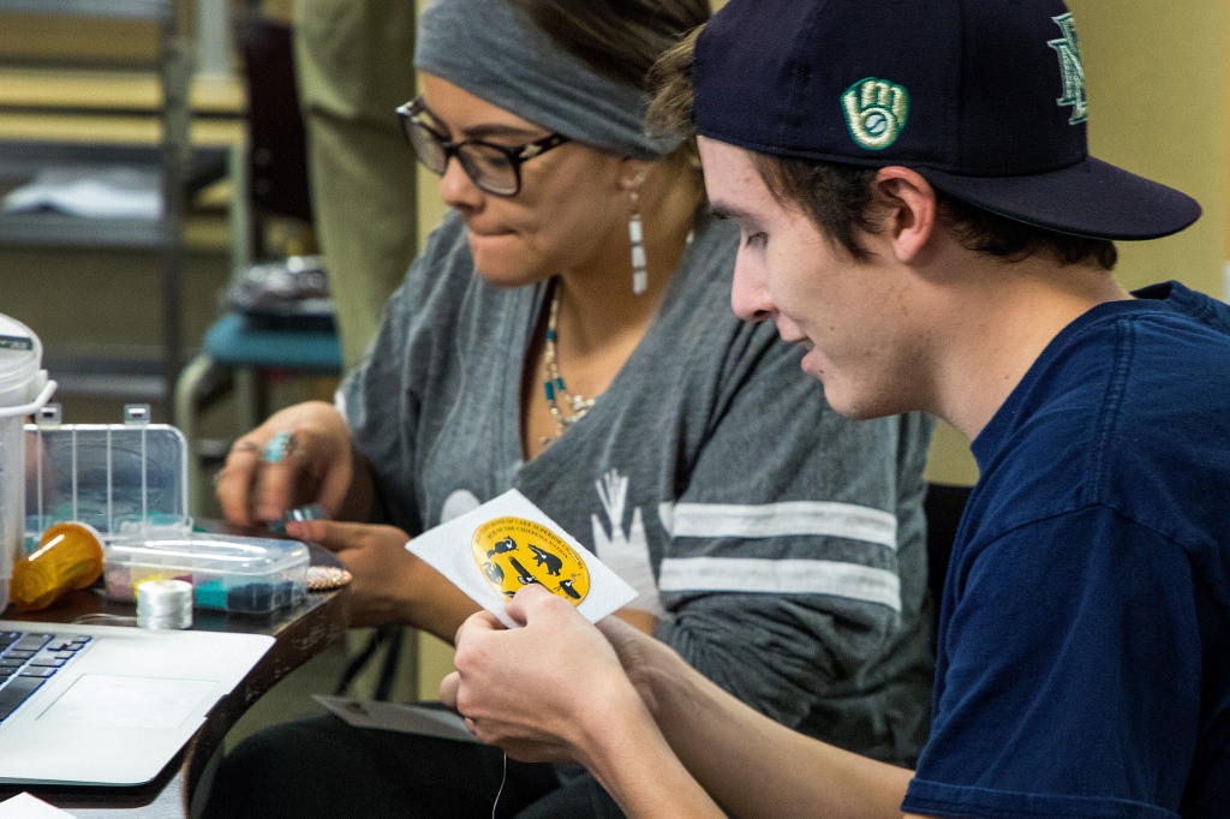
Prompt: The dangling earring, length end to end (m)? Leave out the unit.
Response: 0.08

Prompt: Not the pixel distance, the real one: how far is the dangling earring at (637, 249) from the cap brim at (1078, 201) (m)? Leave out the unit.
Response: 0.55

Prompt: From where the camera stands, is the cap brim or the white paper card at (519, 559) closer?
Response: cap brim

Prompt: In terms of distance to the camera, which is greater: the dangling earring or the clear plastic container at (213, 569)?
Response: dangling earring

Prompt: How long would a straight line from the black framed eyeglasses at (471, 151) to the clear plastic container at (213, 569) be (m)? Leave out the unit.
Response: 0.42

Prompt: I'd like the real length of the black framed eyeglasses, please. In m, please. Leave out the unit.
Response: 0.13

